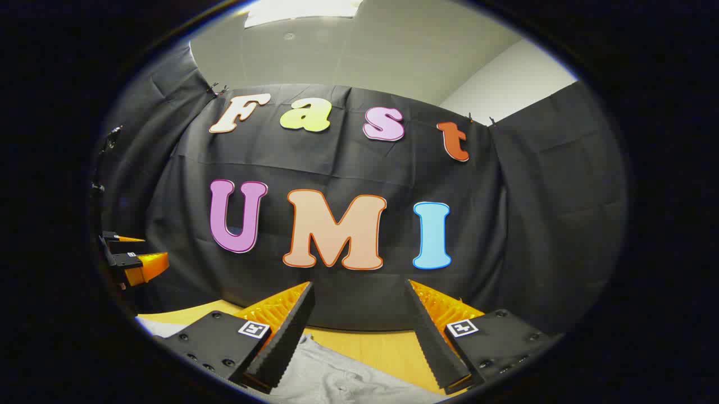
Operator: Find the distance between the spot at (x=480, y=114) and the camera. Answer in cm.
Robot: Depth: 136.9 cm.
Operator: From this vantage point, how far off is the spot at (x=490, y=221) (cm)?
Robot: It's 68.7 cm away.
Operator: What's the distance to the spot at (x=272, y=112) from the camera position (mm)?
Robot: The depth is 667 mm.
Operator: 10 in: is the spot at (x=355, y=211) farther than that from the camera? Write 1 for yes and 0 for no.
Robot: 1
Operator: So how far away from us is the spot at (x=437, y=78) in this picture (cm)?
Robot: 185.0 cm.
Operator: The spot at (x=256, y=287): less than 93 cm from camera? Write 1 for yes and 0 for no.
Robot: 1
